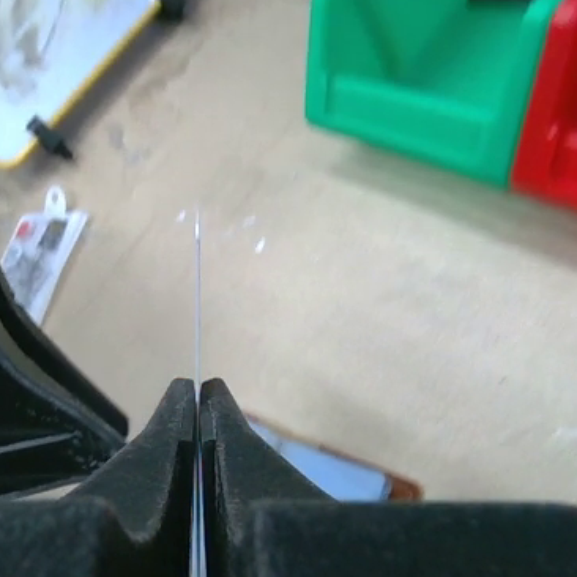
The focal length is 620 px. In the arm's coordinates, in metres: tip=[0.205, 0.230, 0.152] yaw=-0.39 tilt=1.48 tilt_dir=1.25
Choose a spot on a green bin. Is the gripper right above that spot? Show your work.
Green bin: pixel (429, 26)
Where the gripper would land: (392, 521)
Offset right in the image ~ 0.071 m
Offset up in the image ~ 0.256 m
Image right, in the arm's axes = (cos(yaw), sin(yaw)) = (cos(-0.39), sin(-0.39)) = (0.925, -0.380)
Image up, in the arm's axes = (-sin(yaw), cos(yaw)) = (0.380, 0.925)
Move = offset right * image right + offset up * image up = 0.071 * (0.925, -0.380) + 0.256 * (0.380, 0.925) = (0.163, 0.210) m
Target = tip + move = (0.205, 0.230) + (0.163, 0.210) = (0.368, 0.440) m
Length of the move = sqrt(0.163**2 + 0.210**2) = 0.266 m
Lined up (within 0.02 m)? 0.266 >= 0.02, so no
